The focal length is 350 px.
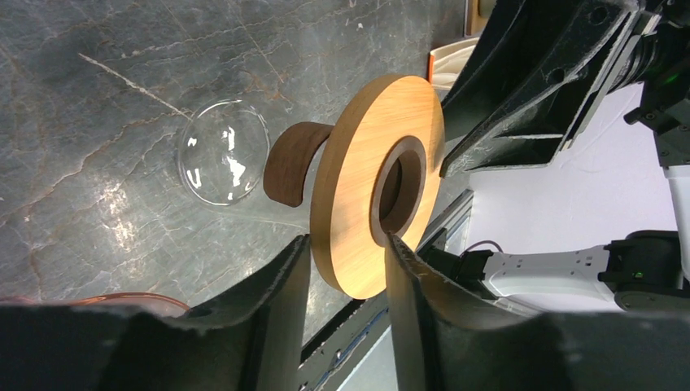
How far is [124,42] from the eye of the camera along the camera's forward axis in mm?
192

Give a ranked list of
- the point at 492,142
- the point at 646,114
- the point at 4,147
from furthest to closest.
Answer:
the point at 646,114 > the point at 492,142 > the point at 4,147

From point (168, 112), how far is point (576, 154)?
2.697 ft

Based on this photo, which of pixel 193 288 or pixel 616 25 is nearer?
pixel 616 25

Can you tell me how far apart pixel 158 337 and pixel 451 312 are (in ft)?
0.172

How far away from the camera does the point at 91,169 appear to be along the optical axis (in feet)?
0.638

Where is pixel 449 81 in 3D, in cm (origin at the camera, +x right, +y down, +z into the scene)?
(14.7, -17.1, 52.1)

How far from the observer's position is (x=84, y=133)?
0.187 m

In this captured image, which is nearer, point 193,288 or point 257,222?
point 193,288

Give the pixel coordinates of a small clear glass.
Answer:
(224, 151)

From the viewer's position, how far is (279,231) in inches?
13.30

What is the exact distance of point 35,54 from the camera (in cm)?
16.4

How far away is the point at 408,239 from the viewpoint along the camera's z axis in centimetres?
21.7

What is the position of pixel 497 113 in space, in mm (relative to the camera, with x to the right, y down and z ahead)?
(85, -48, 203)

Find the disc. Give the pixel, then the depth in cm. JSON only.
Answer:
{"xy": [357, 204], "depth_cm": 15.6}

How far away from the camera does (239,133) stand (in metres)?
0.270

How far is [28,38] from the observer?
0.527 ft

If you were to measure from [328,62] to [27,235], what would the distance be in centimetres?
25.9

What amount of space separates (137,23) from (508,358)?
0.777 feet
